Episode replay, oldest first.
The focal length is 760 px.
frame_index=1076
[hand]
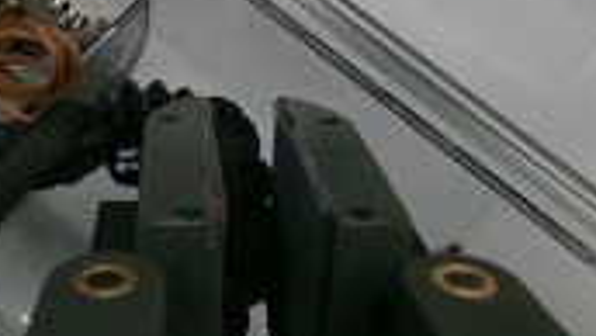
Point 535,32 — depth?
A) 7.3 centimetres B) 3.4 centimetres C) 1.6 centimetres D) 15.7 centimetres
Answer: D
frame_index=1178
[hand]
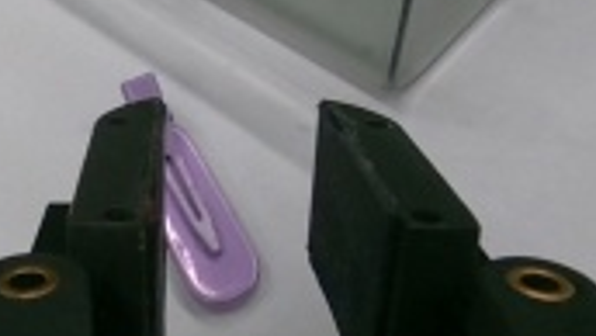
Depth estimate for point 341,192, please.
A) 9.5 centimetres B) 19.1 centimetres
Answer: A
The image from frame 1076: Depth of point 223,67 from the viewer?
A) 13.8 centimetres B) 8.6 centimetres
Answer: A
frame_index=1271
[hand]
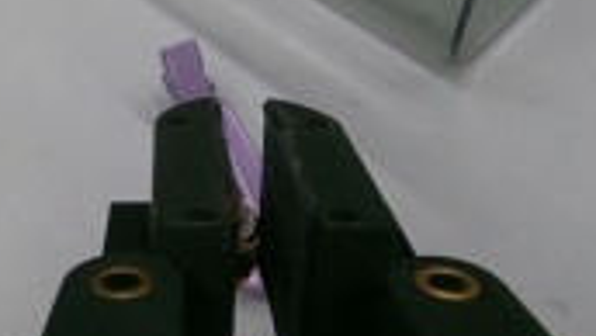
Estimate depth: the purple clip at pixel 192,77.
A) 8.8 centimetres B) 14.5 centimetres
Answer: B
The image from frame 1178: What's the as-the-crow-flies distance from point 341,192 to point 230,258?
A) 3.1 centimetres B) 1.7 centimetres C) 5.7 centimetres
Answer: C
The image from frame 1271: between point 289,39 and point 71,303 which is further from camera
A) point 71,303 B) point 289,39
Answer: B
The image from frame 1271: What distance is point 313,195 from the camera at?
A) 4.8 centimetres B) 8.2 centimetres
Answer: B
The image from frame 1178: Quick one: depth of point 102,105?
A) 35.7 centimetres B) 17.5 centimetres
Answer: B
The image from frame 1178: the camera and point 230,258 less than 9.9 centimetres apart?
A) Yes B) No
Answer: B
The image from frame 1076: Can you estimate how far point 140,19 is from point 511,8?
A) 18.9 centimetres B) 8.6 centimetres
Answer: B
